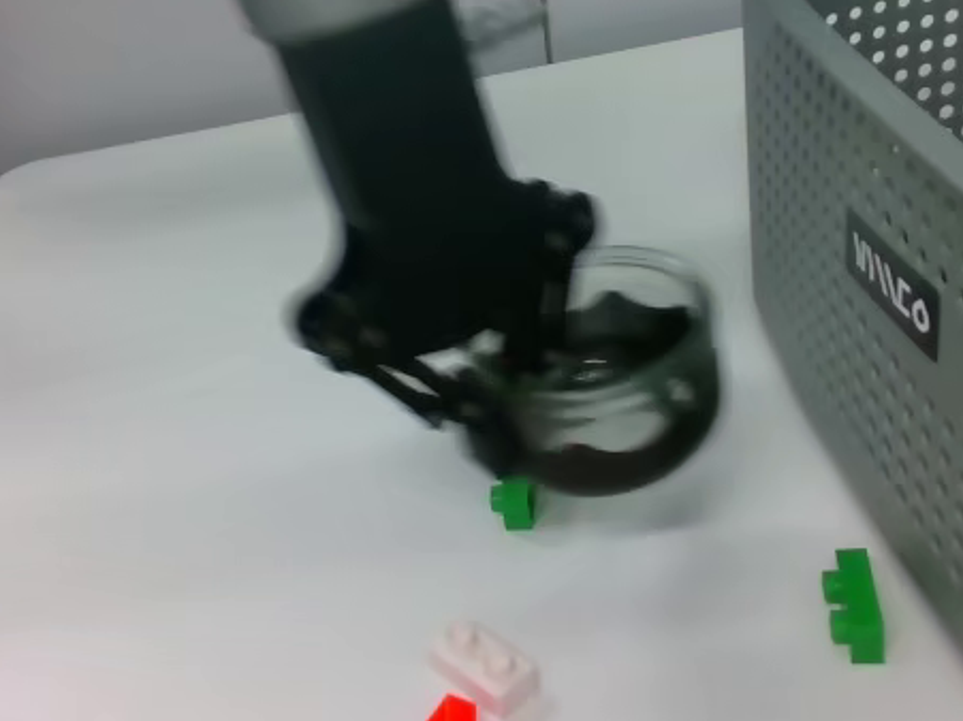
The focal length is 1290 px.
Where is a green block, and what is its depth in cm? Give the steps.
Location: (850, 587)
Edge pixels: (843, 550), (863, 662)
Apparent size = √((863 − 843)² + (662 − 550)²) = 114 px
Physical size ≈ 3.2 cm
Depth = focal length × physical size ÷ apparent size = 1290 × 3.2 ÷ 114 = 36.2 cm
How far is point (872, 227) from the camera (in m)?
0.357
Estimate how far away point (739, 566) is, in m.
0.411
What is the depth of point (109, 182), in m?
0.694
